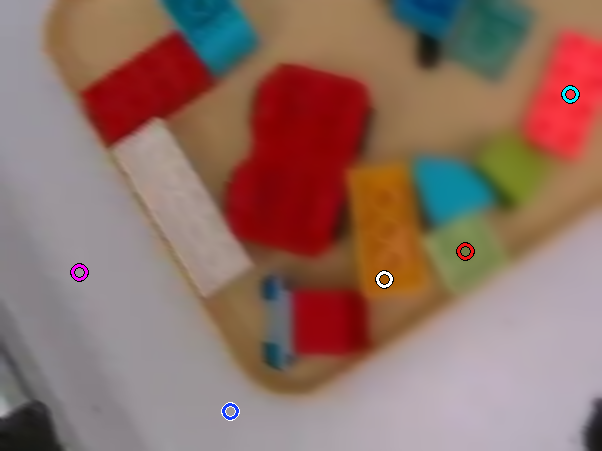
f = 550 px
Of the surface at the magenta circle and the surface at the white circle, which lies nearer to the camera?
The surface at the white circle, I think.
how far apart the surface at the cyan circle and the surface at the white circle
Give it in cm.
14.0 cm or so.
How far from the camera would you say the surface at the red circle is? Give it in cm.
Around 27.2 cm.
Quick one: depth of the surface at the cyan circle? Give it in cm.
I'd say 28.4 cm.
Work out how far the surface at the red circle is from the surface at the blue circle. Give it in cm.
That's roughly 15.4 cm.
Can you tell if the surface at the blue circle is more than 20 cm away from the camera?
Yes
